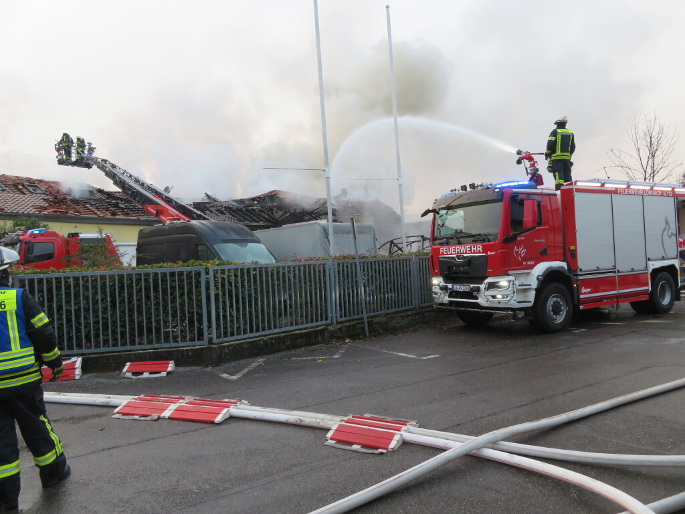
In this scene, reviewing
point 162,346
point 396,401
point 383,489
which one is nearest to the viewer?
point 383,489

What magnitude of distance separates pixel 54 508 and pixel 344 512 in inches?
75.0

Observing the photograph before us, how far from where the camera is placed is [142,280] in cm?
719

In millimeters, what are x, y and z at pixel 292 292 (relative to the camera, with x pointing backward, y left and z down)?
(-8500, 898, 645)

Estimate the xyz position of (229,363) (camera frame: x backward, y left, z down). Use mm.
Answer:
(-7336, 1752, 1648)

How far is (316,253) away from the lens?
1364cm

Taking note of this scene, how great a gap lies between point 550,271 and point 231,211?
16797mm

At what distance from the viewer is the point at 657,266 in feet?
34.4

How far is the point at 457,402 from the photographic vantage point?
4.87 m

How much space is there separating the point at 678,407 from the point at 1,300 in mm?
5766

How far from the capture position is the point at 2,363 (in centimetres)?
306

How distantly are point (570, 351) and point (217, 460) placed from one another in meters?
5.74

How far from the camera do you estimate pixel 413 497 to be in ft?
9.75

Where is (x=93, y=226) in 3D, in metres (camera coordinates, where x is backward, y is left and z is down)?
(-19.02, 10.01, -1.23)

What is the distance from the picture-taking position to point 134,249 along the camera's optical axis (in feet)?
50.5

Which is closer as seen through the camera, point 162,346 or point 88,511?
point 88,511

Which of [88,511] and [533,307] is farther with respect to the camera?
[533,307]

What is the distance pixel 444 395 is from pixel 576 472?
2.05 m

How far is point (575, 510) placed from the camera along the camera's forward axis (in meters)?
2.76

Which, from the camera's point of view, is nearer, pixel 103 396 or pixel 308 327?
pixel 103 396

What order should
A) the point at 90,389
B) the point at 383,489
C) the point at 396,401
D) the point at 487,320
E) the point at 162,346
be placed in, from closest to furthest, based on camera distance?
the point at 383,489
the point at 396,401
the point at 90,389
the point at 162,346
the point at 487,320

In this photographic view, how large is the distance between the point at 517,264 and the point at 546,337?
1496mm

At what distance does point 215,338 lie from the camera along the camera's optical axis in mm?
7301
